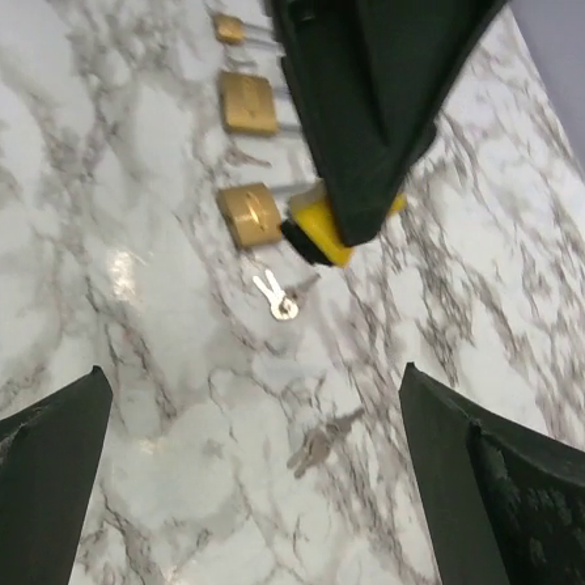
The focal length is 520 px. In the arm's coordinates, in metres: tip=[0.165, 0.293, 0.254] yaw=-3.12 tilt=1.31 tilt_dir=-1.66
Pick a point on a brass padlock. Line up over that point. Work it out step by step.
Brass padlock: pixel (249, 206)
Where the gripper would land: (137, 476)
Error right in the image ≈ 0.070 m
Error up in the image ≈ 0.226 m
Image right, in the arm's axes = (cos(yaw), sin(yaw)) = (cos(-3.12), sin(-3.12)) = (-1.000, -0.022)
Image up, in the arm's axes = (-sin(yaw), cos(yaw)) = (0.022, -1.000)
Move = error right × image right + error up × image up = 0.070 × (-1.000, -0.022) + 0.226 × (0.022, -1.000) = (-0.065, -0.228) m
Goal = tip + move = (0.165, 0.293) + (-0.065, -0.228) = (0.100, 0.065) m
Length of the move = √((-0.065)² + (-0.228)²) = 0.237 m
Lined up to begin with (within 0.02 m)? 0.237 ≥ 0.02, so no
